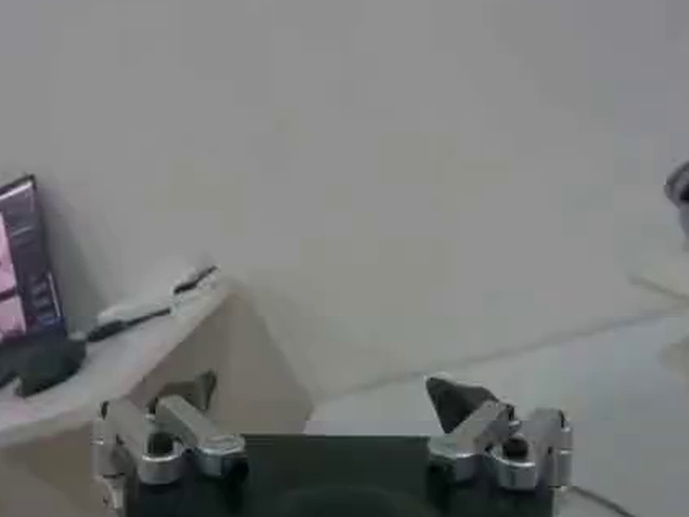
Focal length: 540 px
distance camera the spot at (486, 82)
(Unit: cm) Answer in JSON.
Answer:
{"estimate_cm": 63.4}
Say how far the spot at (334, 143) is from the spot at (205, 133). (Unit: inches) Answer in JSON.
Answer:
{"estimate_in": 6.8}
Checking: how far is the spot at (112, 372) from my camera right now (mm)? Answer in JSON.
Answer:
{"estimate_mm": 488}
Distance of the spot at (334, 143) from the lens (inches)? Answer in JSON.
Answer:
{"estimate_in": 26.6}
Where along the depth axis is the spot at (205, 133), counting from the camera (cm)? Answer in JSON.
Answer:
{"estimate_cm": 69.8}
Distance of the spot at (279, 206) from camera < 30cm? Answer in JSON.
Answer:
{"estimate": false}
